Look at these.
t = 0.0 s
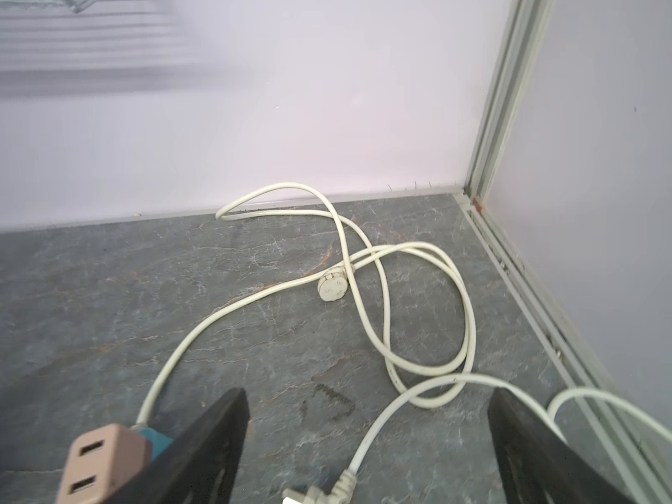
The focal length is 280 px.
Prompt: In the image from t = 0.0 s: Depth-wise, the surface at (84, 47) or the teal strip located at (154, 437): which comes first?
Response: teal strip located at (154, 437)

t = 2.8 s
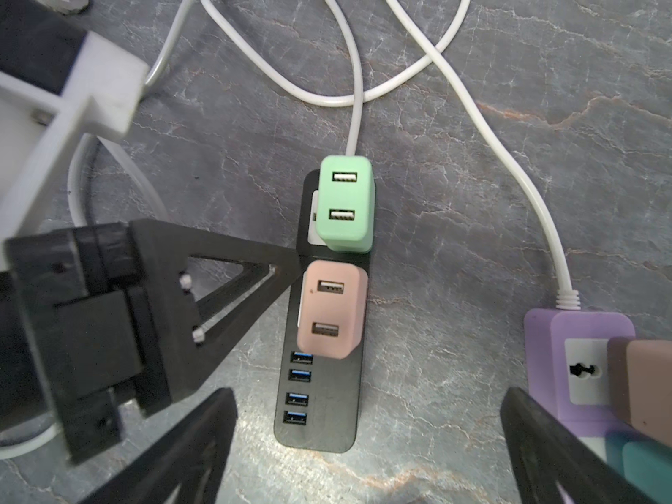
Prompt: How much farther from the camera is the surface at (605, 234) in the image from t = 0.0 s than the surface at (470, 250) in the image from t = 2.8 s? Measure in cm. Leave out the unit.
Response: 7.6

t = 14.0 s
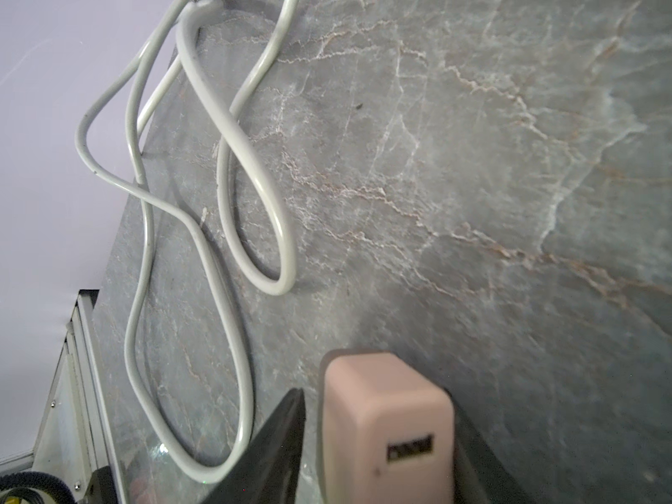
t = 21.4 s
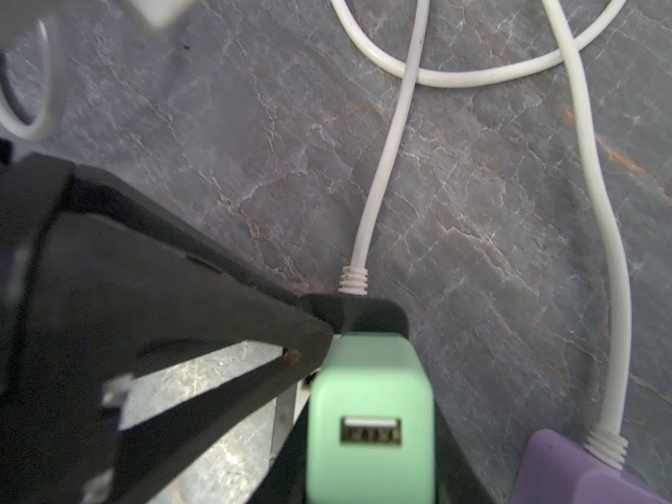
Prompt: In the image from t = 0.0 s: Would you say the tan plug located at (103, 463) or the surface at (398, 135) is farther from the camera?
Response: surface at (398, 135)

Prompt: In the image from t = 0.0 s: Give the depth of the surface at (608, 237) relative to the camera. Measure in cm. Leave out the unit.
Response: 27.1

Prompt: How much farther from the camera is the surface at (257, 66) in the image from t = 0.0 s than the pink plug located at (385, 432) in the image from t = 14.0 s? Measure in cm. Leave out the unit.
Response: 31.8

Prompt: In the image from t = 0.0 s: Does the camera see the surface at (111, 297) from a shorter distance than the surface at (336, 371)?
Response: no

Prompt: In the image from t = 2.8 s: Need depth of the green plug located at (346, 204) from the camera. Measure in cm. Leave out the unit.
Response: 13.8

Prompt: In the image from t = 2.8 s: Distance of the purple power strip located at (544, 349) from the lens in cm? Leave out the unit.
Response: 16.3

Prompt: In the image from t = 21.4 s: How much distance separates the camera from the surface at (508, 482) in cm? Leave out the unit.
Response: 12.7

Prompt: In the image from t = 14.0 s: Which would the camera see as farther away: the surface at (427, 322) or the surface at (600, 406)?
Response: surface at (427, 322)

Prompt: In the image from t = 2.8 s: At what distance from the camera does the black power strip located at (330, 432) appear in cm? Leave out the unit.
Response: 17.0

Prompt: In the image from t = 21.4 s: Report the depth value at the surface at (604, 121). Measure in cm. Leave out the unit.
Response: 14.3

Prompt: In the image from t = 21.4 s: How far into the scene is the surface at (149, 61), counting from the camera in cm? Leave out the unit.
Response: 17.3

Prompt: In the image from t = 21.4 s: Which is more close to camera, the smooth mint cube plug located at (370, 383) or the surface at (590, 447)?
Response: smooth mint cube plug located at (370, 383)

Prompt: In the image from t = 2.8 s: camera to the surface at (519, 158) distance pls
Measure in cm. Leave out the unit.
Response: 20.2

